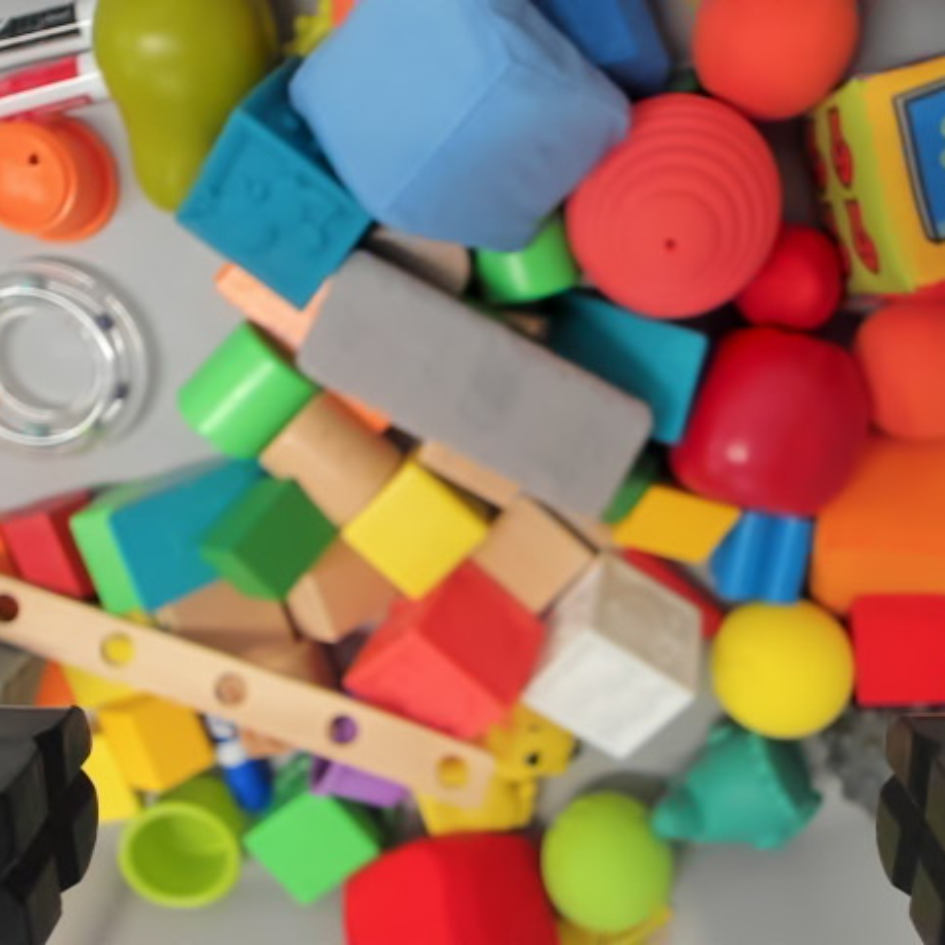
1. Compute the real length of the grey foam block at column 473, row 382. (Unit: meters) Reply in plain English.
End to end, the grey foam block at column 473, row 382 spans about 0.127 meters.
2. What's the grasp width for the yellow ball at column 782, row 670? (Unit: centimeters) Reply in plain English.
Side to side, the width of the yellow ball at column 782, row 670 is about 5.9 centimeters.
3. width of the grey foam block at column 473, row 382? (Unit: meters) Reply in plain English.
A grasp on the grey foam block at column 473, row 382 requires a jaw opening of about 0.049 meters.
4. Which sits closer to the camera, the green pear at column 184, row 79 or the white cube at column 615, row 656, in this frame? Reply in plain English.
Between the green pear at column 184, row 79 and the white cube at column 615, row 656, the lens is nearest to the green pear.
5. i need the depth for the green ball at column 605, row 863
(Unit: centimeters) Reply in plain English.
From where the picture was taken, the green ball at column 605, row 863 is about 46.4 centimeters away.
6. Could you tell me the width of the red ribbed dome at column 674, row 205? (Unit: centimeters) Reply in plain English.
From the image, the width of the red ribbed dome at column 674, row 205 is estimated at 6.8 centimeters.
